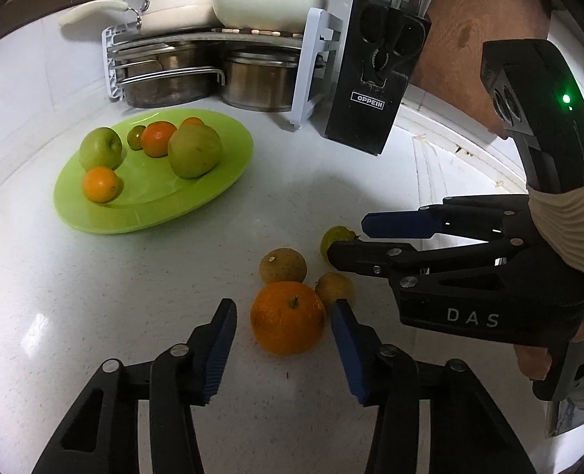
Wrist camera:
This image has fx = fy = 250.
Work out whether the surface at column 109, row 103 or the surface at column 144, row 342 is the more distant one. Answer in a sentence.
From the camera's viewpoint, the farther of the surface at column 109, row 103 and the surface at column 144, row 342 is the surface at column 109, row 103.
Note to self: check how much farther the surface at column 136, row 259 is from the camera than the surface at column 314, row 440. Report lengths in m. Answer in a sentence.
The additional distance from the camera to the surface at column 136, row 259, beyond the surface at column 314, row 440, is 0.053 meters.
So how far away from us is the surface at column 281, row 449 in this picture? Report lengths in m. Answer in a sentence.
The surface at column 281, row 449 sits 0.093 meters from the camera.
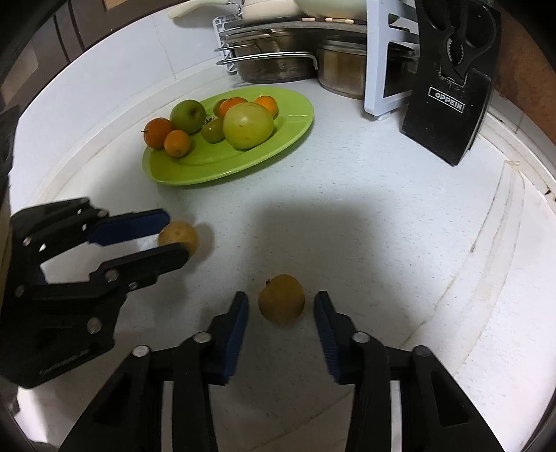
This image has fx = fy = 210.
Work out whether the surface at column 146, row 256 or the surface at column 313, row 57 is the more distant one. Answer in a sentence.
From the camera's viewpoint, the farther of the surface at column 146, row 256 and the surface at column 313, row 57 is the surface at column 313, row 57.
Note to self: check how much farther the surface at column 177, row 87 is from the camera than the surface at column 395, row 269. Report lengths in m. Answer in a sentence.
The additional distance from the camera to the surface at column 177, row 87, beyond the surface at column 395, row 269, is 0.227 meters.
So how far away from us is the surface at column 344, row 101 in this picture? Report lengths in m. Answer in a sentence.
The surface at column 344, row 101 sits 0.261 meters from the camera.
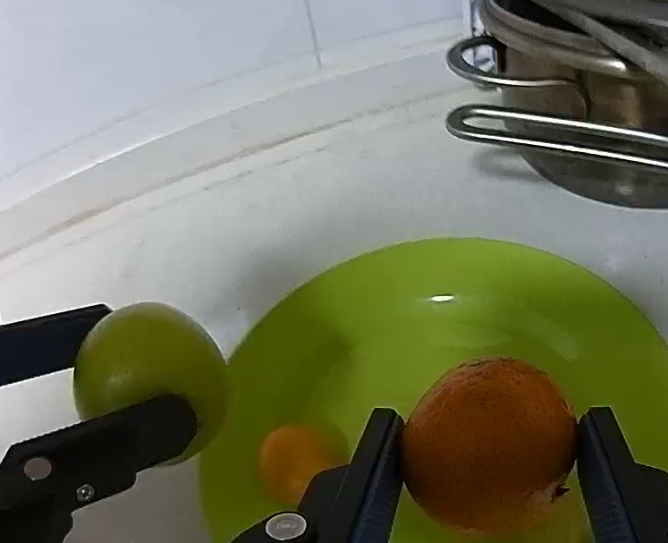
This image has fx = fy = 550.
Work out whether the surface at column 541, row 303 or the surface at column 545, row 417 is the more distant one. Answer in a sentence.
From the camera's viewpoint, the farther of the surface at column 541, row 303 and the surface at column 545, row 417 is the surface at column 541, row 303.
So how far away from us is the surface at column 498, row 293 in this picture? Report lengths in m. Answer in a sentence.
The surface at column 498, row 293 sits 0.275 meters from the camera.
